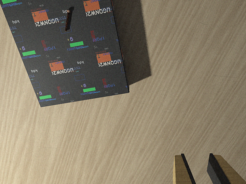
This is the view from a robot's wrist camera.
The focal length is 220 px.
In this image, the depth of the bolt @ 67,19 is roughly 0.261m.
The distance separating the book @ 70,52 and the bolt @ 67,19 is roughly 0.041m.
The book @ 70,52 has a depth from the camera of 0.281m.
The direct distance between the point at 36,96 and the point at 70,170 works out to 0.171m.
The distance between the lens and the point at 27,175 is 0.408m.
A straight line from the point at 116,155 to the point at 8,134 would be 0.189m long.
Measured point to point, the point at 27,175 and the point at 57,154 are 0.081m apart.
Along the camera's viewing axis, the point at 116,155 is 0.384m out.
